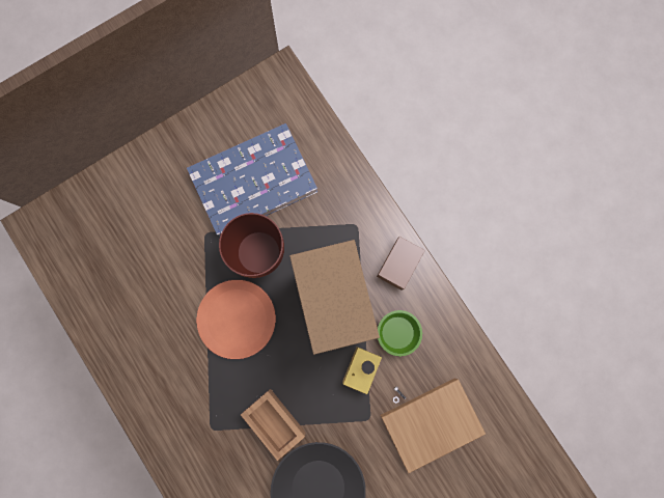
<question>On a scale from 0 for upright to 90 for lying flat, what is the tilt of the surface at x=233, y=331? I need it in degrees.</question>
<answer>90</answer>
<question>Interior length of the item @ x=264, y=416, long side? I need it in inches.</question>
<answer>3.0</answer>
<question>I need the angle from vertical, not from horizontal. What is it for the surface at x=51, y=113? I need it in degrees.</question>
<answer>0</answer>
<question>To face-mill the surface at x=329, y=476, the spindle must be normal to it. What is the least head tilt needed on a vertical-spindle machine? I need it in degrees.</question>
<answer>0</answer>
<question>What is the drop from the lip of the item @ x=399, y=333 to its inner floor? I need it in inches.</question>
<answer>1.0</answer>
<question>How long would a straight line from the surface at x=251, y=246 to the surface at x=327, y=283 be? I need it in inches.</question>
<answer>11.4</answer>
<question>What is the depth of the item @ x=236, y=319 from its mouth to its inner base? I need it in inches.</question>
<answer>0.3</answer>
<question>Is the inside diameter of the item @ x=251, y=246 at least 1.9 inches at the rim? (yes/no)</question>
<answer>yes</answer>
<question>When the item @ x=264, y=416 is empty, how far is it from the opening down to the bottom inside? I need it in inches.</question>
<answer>1.1</answer>
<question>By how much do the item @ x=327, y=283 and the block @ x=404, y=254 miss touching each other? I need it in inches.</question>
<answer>1.7</answer>
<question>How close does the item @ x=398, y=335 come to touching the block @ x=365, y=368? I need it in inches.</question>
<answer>0.5</answer>
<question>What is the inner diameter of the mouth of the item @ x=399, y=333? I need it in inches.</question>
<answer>2.7</answer>
